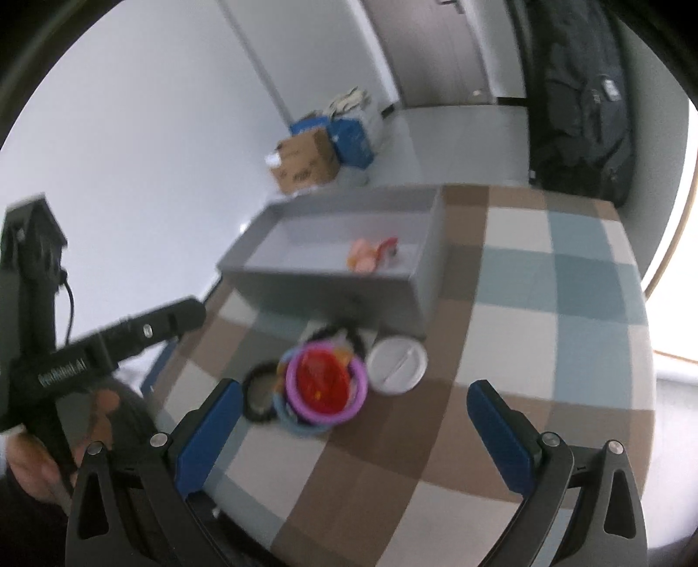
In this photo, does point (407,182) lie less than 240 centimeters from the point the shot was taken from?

Yes.

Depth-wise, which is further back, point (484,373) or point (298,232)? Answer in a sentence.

Between point (484,373) and point (298,232), the object deeper in the scene is point (298,232).

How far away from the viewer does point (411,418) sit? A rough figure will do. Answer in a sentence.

The range from the camera to point (411,418) is 15 centimeters.

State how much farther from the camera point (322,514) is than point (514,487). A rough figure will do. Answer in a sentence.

The extra depth of point (322,514) over point (514,487) is 7 centimeters.

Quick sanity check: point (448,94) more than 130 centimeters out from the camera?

Yes.

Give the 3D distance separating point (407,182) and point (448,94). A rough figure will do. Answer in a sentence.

In the real scene, point (407,182) and point (448,94) are separated by 150 centimeters, point to point.

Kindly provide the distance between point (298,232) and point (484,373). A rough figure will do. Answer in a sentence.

In the real scene, point (298,232) and point (484,373) are separated by 23 centimeters, point to point.

